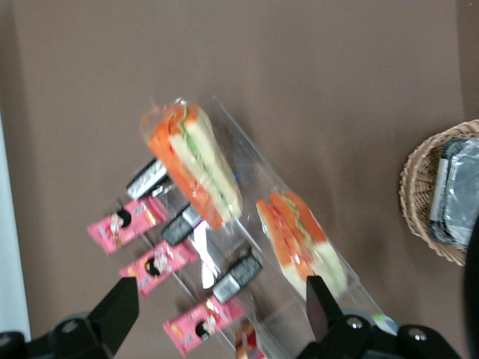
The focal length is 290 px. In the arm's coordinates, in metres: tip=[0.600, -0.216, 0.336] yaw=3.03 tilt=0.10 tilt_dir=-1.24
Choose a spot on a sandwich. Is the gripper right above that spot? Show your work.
Sandwich: at (178, 134)
Spot straight below the gripper: (246, 202)
Offset right in the image ≈ -0.048 m
Offset up in the image ≈ 0.089 m
Image right, in the arm's axes = (cos(yaw), sin(yaw)) = (cos(3.03), sin(3.03)) = (-0.994, 0.111)
Image up, in the arm's axes = (-sin(yaw), cos(yaw)) = (-0.111, -0.994)
Move = offset right * image right + offset up * image up = -0.048 * (-0.994, 0.111) + 0.089 * (-0.111, -0.994) = (0.038, -0.094) m
New position = tip + move = (0.600, -0.216) + (0.038, -0.094) = (0.638, -0.310) m
Distance to move = sqrt(0.038^2 + (-0.094)^2) = 0.101 m
Lined up (within 0.02 m)? 0.101 >= 0.02, so no
